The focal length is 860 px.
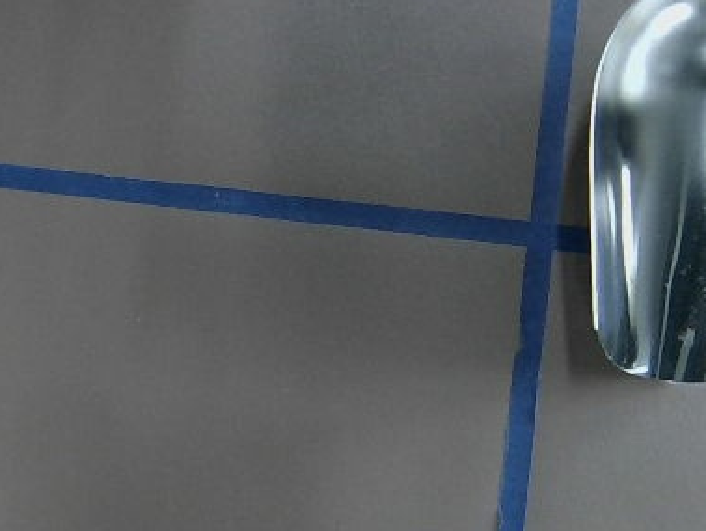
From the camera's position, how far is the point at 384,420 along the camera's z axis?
333 millimetres

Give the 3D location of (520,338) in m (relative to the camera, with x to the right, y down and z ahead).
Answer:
(0.064, 0.028, 0.339)

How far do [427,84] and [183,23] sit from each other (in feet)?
0.34

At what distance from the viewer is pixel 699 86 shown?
1.073 ft

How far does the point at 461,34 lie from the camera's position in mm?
355

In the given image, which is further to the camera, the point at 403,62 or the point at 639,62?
the point at 403,62

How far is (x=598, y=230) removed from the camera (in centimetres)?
33.1

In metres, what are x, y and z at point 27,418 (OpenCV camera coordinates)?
(-0.129, 0.060, 0.328)

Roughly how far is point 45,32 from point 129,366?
0.14 m

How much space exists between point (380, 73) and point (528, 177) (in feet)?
0.23

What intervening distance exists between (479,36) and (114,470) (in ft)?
0.74

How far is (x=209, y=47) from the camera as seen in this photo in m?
0.35

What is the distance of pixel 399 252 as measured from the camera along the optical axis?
0.34 metres

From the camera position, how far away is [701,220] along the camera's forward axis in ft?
1.07

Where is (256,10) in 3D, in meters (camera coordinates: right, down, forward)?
(-0.040, -0.104, 0.354)

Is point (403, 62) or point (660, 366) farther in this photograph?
point (403, 62)

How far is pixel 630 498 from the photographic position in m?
0.33

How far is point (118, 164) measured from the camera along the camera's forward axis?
343 mm

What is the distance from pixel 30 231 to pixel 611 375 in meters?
0.23

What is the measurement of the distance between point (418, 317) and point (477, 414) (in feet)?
0.14
